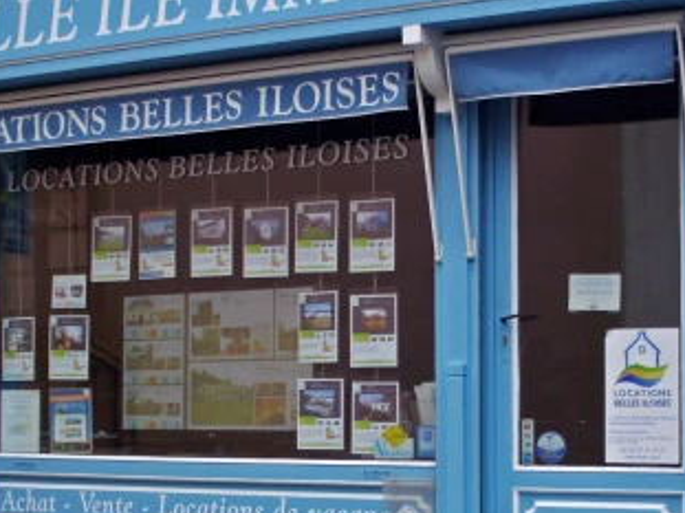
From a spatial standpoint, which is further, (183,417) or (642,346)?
(183,417)

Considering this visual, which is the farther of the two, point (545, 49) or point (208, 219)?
point (208, 219)

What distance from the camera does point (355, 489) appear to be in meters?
6.81

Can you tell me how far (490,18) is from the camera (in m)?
6.26

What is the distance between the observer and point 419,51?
6422 millimetres

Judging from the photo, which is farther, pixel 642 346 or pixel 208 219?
pixel 208 219

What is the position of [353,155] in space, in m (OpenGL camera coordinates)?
(0.05, 0.45, -7.13)

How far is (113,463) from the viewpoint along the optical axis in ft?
24.5

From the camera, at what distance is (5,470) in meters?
7.73

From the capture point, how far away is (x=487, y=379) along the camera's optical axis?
6.54 m

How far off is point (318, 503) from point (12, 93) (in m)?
2.45

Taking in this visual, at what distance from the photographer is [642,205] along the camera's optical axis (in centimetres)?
637

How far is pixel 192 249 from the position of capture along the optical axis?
7.55m

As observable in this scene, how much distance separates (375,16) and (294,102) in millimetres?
583

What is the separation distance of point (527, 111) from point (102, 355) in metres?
2.49

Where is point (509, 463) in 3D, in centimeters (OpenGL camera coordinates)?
(69, -85, -646)

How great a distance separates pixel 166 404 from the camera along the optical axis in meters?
7.53

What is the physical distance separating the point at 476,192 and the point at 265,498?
66.4 inches

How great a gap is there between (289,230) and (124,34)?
3.72 ft

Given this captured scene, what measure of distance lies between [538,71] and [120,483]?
2.82 m

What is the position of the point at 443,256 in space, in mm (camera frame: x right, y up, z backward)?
(423, -1, -6595)
